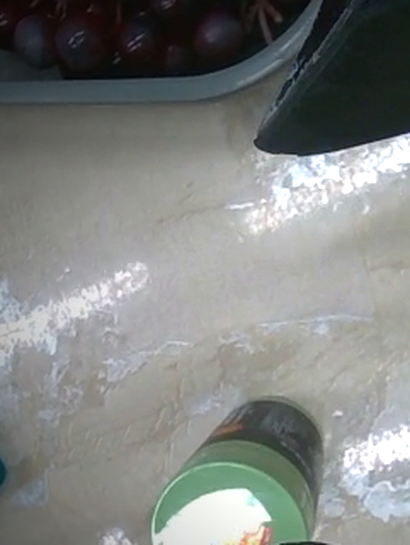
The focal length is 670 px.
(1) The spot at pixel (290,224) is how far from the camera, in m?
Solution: 0.297
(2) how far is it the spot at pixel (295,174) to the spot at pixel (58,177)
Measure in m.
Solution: 0.111
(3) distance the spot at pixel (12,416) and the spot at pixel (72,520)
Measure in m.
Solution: 0.060
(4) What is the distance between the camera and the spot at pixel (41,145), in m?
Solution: 0.323
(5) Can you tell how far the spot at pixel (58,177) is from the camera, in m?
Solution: 0.321
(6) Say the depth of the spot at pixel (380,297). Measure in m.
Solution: 0.288
